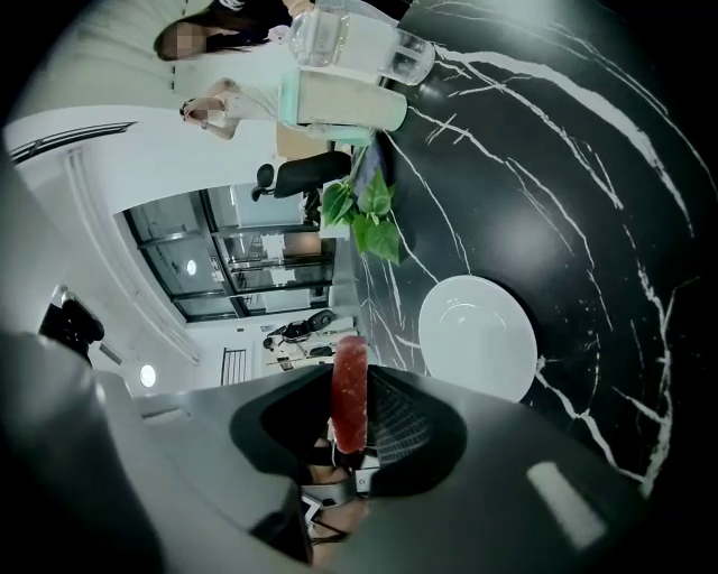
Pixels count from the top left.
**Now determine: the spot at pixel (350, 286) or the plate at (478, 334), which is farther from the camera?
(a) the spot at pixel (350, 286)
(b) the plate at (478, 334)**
(a)

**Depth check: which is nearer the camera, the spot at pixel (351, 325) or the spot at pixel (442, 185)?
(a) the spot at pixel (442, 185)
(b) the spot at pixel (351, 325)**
(a)

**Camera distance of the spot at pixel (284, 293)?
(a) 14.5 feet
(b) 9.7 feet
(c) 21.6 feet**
(a)

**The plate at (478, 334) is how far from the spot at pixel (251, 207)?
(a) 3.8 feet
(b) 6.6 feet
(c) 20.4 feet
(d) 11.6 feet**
(d)

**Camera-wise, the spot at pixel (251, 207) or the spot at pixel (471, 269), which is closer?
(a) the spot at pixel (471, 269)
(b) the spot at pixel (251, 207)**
(a)

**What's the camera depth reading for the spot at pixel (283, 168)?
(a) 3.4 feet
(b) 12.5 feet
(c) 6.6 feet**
(a)

